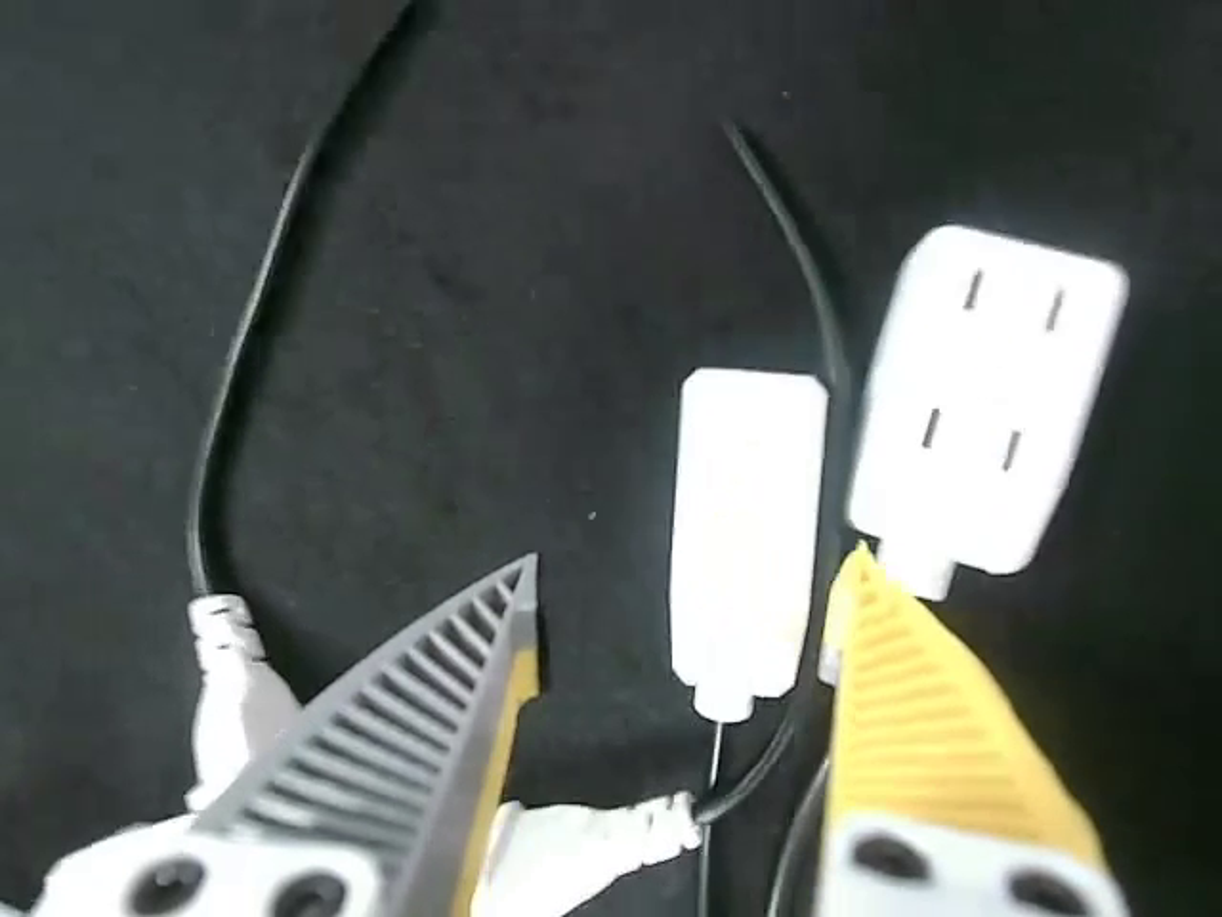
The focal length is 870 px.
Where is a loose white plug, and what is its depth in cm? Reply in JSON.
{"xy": [745, 505], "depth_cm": 13.3}
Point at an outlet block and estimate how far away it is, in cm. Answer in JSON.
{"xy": [984, 476], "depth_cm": 13.1}
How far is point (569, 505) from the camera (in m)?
0.161
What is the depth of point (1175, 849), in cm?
14.5
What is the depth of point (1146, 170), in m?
0.145
